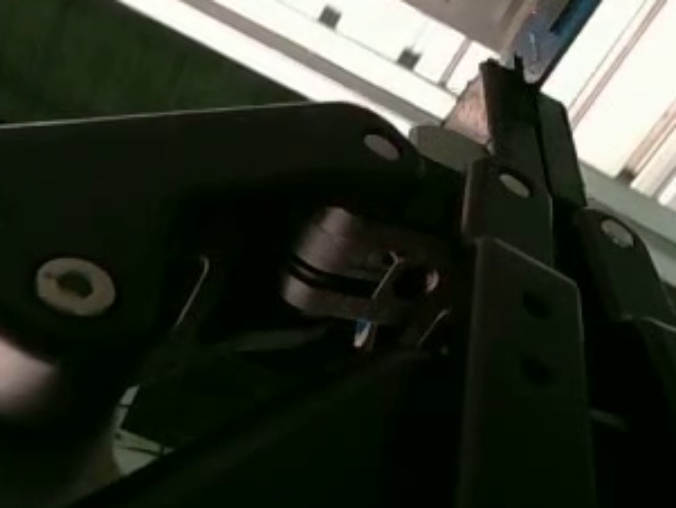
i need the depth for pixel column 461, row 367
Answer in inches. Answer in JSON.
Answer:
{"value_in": 3}
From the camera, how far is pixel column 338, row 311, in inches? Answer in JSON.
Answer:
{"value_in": 4}
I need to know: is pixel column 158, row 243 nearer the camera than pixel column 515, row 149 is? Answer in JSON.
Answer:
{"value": true}
